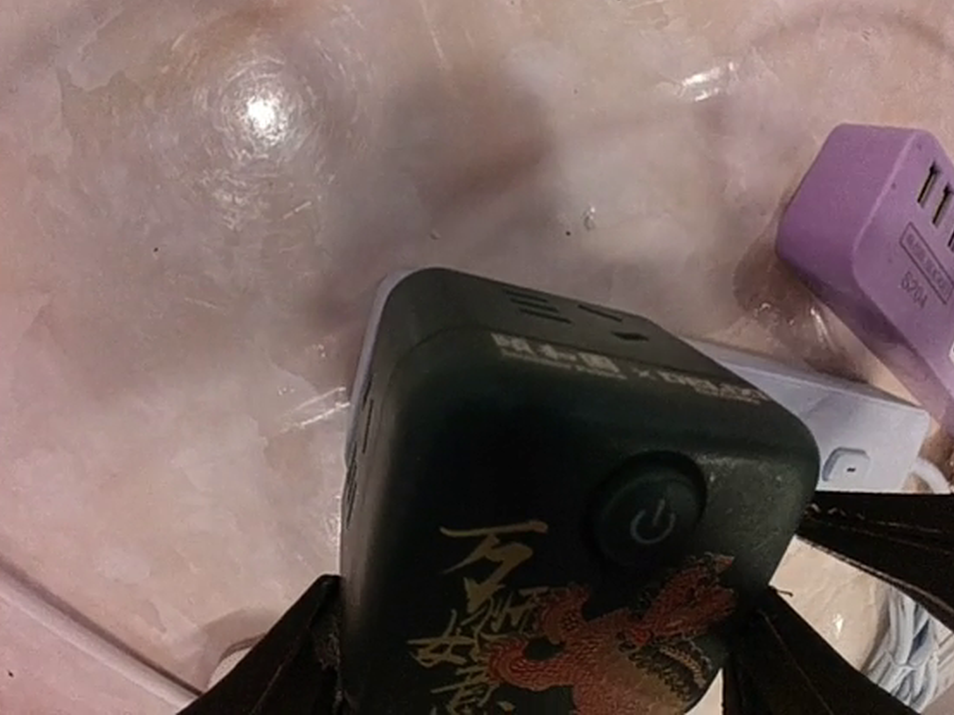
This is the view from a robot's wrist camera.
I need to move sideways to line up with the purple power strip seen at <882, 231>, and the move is 0.088 m right.
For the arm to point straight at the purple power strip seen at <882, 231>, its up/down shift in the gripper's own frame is 0.044 m up.
